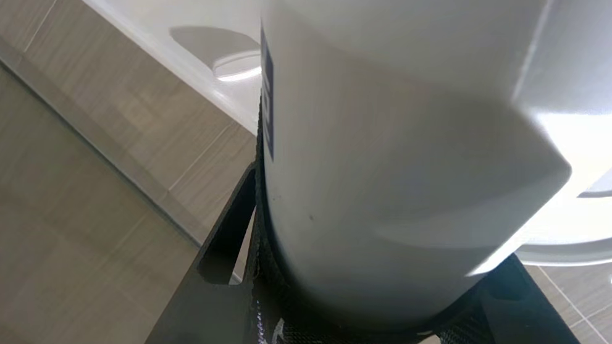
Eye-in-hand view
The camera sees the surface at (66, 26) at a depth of 22.1 in.
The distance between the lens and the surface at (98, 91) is 23.2 in.
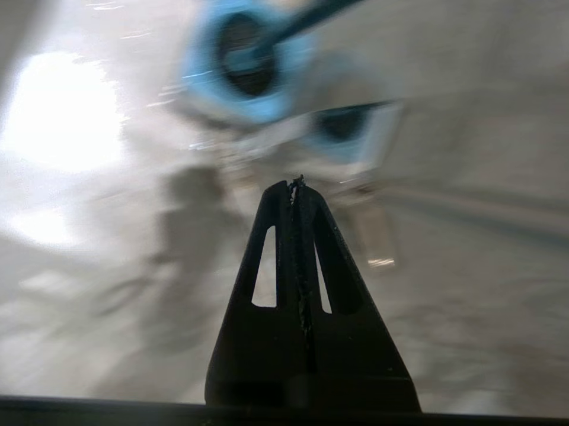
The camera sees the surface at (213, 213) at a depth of 20.7 in.
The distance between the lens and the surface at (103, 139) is 18.0 in.
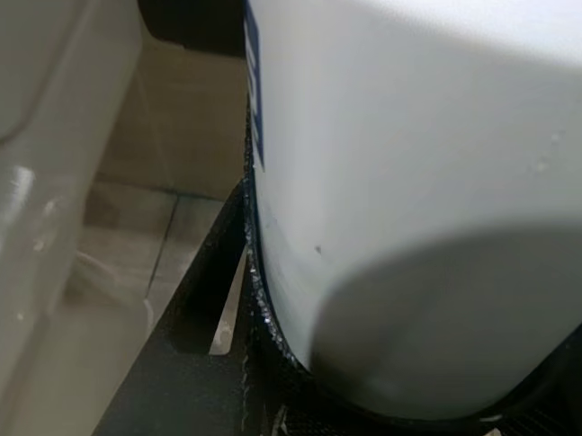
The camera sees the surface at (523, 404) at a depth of 3.0 in.
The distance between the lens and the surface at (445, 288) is 2.2 in.
